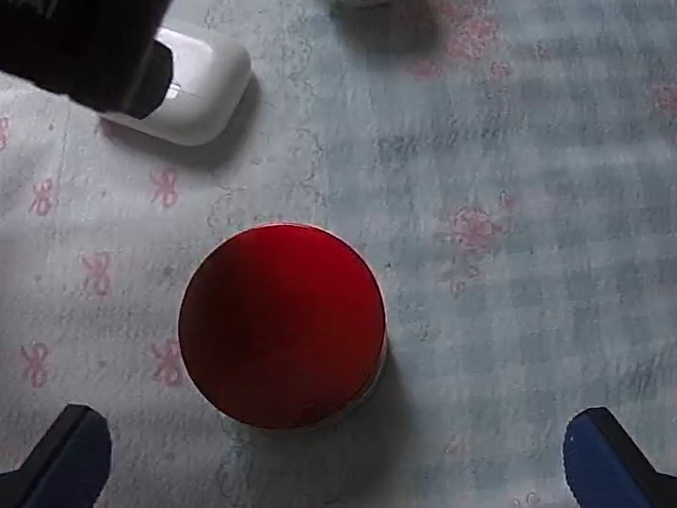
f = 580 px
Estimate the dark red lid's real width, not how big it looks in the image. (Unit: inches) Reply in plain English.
2.0 in
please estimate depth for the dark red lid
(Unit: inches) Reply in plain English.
5.5 in from the camera.
